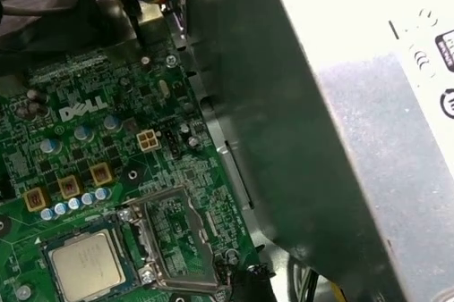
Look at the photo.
d(the open bracket at [176, 239], the power supply at [373, 132]) (millimeters): 154
more remote of the cpu and the power supply: cpu
the cpu width, estimated (millimeters): 34
